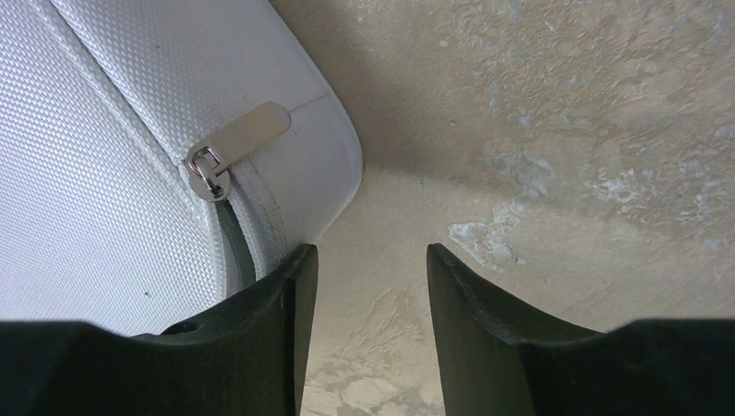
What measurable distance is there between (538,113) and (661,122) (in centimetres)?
4.2

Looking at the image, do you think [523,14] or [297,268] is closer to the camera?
[297,268]

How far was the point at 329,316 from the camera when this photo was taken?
24.1 cm

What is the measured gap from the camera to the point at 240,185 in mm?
112

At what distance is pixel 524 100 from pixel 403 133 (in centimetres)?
5.1

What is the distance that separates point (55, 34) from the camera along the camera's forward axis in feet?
0.329

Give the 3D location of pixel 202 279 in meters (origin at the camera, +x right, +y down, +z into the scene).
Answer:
(-0.048, 0.021, 0.117)

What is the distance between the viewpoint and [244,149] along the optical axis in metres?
0.113

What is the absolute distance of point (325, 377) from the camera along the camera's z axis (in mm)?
266

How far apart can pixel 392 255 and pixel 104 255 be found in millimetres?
125

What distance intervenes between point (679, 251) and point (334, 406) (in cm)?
22.4

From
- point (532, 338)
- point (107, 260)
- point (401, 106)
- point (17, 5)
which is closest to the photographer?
point (532, 338)

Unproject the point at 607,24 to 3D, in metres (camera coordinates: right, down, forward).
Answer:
(0.083, -0.064, 0.136)

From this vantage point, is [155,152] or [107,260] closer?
[155,152]

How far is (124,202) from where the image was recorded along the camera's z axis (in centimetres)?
11.4

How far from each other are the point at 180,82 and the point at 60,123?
0.114ft

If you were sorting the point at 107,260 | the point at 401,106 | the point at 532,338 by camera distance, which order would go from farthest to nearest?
the point at 401,106, the point at 107,260, the point at 532,338

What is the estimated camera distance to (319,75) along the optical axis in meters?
0.166

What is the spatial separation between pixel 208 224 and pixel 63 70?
5.4 centimetres

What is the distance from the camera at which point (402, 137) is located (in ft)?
0.585

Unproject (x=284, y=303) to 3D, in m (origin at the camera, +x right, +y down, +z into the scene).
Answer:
(-0.020, 0.023, 0.097)

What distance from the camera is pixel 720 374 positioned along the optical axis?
0.031 metres
